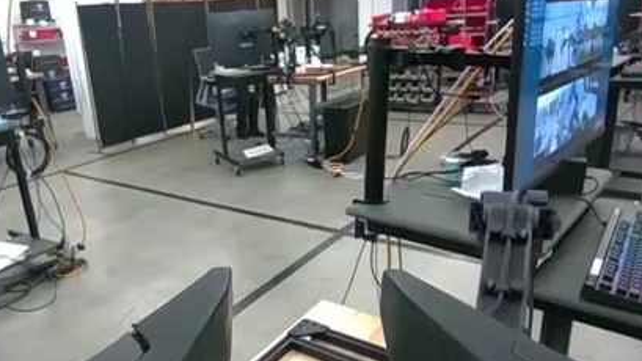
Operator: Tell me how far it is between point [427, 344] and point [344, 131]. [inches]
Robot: Around 194.0 in, point to point.
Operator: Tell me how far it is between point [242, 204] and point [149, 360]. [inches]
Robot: Around 163.0 in, point to point.
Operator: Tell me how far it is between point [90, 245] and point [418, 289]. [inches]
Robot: Around 151.1 in, point to point.
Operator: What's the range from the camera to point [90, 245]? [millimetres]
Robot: Estimated at 3509 mm.
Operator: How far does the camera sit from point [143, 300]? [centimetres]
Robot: About 279.8 cm.
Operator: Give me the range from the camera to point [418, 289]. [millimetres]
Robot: 95 mm, roughly.
